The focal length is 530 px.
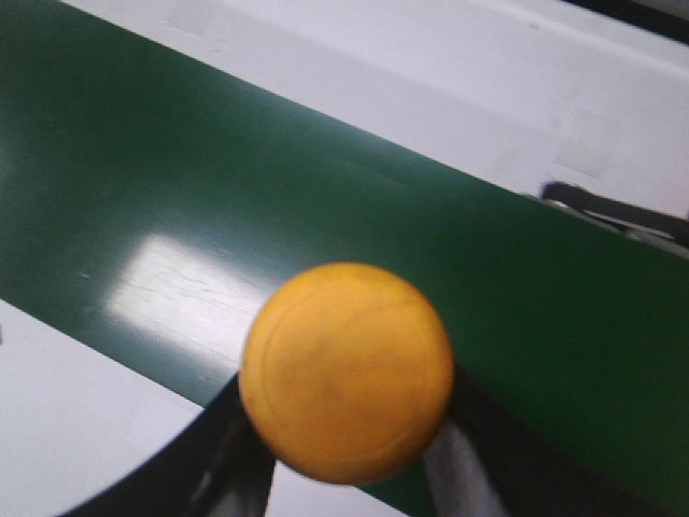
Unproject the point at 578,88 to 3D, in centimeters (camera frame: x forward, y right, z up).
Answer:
(33.5, 14.9, 9.8)

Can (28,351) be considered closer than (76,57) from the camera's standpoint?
No

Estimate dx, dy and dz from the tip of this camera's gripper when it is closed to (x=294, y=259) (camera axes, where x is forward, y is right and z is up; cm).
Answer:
(13.1, -2.5, 2.6)

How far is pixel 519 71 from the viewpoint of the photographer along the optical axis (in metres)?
0.341

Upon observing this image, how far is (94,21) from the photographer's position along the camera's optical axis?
290 mm

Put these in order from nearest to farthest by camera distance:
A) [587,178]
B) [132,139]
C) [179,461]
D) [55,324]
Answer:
1. [179,461]
2. [55,324]
3. [132,139]
4. [587,178]

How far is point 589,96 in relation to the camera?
1.092 feet

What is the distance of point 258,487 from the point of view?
0.067m

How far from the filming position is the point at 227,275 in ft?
0.813

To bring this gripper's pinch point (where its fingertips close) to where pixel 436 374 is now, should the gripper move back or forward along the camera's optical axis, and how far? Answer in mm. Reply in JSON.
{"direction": "back", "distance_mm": 27}

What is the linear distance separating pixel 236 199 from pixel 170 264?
4.3cm

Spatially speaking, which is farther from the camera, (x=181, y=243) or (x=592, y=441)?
(x=181, y=243)

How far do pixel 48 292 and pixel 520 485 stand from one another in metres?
0.247

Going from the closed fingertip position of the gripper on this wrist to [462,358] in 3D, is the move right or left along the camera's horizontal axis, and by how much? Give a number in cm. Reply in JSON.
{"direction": "right", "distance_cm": 4.9}

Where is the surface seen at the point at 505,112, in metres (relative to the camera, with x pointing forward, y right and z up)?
(0.334, 0.103, 0.084)

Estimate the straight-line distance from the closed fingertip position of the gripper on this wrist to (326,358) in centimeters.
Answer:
3.2

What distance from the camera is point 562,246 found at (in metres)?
0.239

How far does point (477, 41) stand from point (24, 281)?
0.299 metres

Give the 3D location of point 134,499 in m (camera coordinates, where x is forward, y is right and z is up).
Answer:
(0.065, -0.025, -0.031)

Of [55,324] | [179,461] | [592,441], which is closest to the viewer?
[179,461]

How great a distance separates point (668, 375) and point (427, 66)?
22.5 cm

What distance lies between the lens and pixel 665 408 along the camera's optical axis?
22.0cm

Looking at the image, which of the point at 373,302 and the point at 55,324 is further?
the point at 55,324

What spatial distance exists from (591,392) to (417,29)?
249mm

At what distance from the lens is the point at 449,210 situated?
0.246m

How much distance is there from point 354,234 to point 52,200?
152 millimetres

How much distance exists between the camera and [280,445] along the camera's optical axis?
81mm
